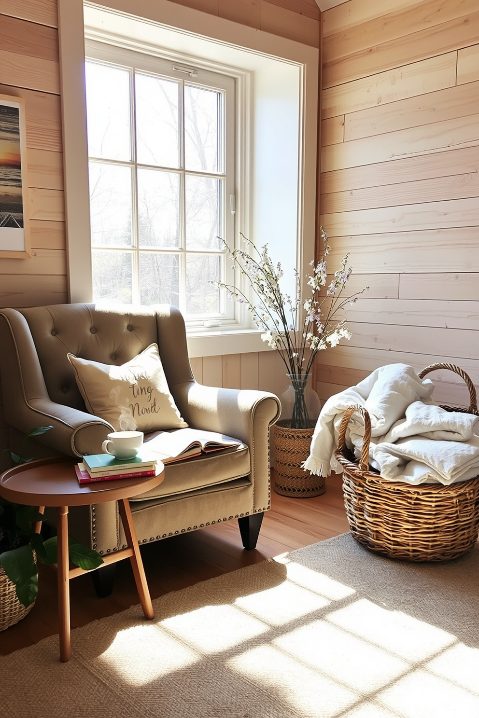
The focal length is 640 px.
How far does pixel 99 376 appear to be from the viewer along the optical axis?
7.44ft

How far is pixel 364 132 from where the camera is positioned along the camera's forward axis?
124 inches

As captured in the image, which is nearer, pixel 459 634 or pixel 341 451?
pixel 459 634

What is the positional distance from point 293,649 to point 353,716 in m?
0.29

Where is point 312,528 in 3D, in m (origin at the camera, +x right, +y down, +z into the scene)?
(0.30, 0.70, 2.64)

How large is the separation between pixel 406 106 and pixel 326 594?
216cm

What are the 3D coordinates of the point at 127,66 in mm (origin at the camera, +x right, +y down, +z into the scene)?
(-519, -1352, 2961)

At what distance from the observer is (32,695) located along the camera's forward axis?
156cm

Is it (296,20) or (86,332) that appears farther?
(296,20)

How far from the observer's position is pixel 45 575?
2.22m

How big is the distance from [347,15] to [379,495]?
94.1 inches

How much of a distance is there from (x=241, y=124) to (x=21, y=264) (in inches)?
62.5

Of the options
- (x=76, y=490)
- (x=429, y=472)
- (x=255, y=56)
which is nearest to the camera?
(x=76, y=490)

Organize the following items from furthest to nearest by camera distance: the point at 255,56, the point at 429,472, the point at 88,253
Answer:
the point at 255,56, the point at 88,253, the point at 429,472

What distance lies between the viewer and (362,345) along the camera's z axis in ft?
10.7

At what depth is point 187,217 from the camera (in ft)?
10.7

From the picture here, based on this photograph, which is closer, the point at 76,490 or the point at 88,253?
the point at 76,490

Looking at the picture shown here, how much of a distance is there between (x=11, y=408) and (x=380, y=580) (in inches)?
54.9

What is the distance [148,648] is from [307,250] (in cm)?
222

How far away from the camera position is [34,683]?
5.28ft

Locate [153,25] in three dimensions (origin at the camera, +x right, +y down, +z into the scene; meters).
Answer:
(-0.37, -1.44, 2.77)

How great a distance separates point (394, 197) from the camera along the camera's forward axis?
3.02 metres

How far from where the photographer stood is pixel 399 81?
296cm
